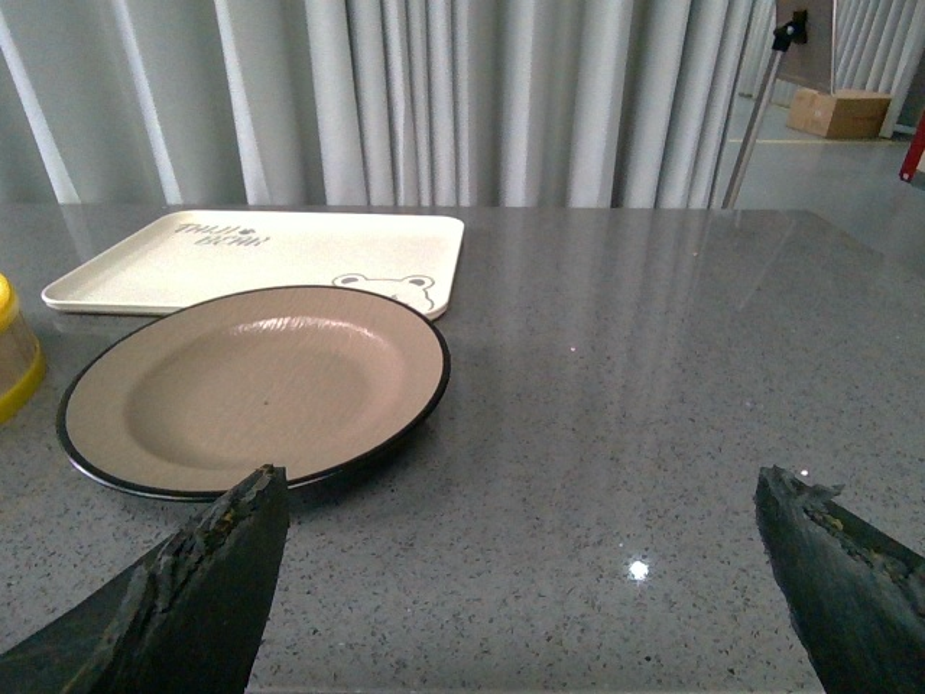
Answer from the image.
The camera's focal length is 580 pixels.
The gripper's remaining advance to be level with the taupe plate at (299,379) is twenty-five centimetres.
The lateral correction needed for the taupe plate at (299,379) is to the left.
